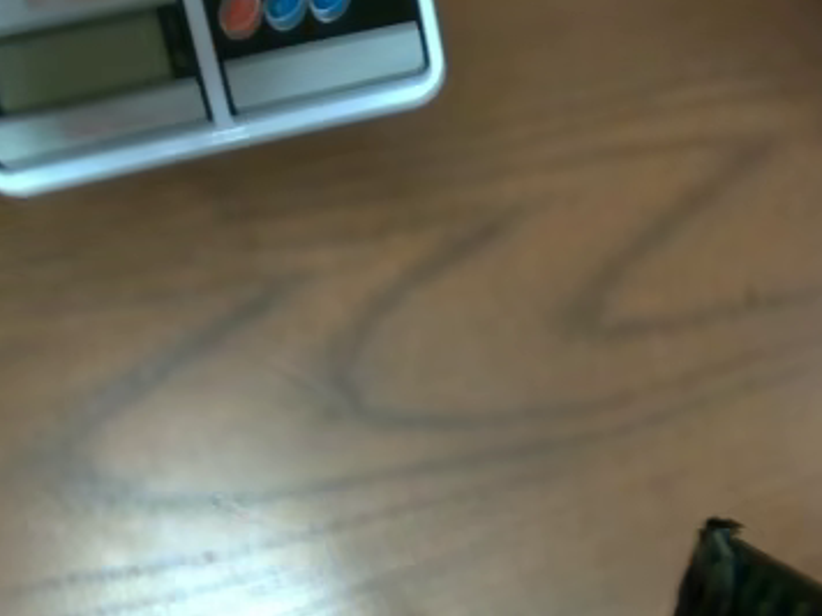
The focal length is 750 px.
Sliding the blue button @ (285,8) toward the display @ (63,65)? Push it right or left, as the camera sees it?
left
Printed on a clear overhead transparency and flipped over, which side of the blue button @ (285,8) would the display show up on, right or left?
right
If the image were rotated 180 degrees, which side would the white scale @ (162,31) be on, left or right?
right
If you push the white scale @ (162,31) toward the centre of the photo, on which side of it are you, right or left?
left
